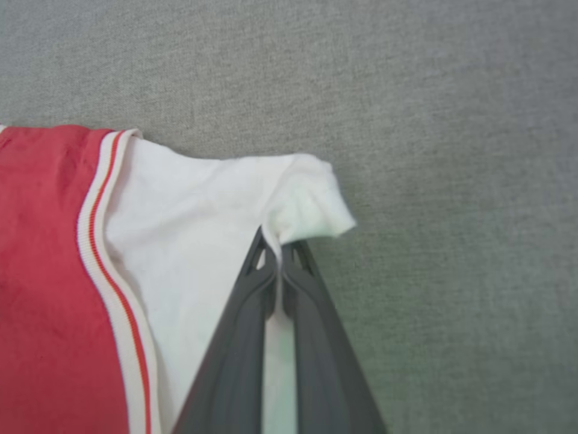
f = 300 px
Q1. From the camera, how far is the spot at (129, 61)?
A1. 14.9 cm

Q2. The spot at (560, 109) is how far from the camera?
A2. 11.3 cm

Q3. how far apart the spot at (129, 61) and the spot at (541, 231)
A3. 20.2 cm

